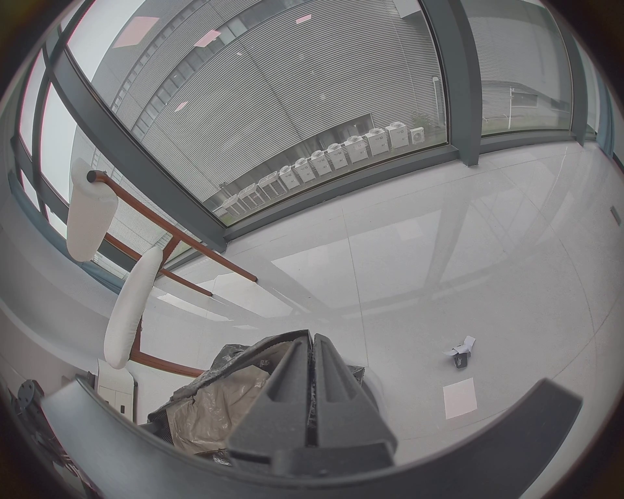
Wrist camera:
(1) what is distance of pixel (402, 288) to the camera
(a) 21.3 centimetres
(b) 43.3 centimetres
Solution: b
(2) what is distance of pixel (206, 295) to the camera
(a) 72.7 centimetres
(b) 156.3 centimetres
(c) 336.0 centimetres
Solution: a
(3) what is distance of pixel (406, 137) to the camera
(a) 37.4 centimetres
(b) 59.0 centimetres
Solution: b
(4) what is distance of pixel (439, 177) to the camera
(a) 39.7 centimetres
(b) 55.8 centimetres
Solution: b
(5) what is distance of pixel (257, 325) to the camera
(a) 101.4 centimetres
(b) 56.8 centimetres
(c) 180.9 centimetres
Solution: b
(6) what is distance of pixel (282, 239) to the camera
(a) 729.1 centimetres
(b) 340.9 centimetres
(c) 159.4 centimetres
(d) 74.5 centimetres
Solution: d
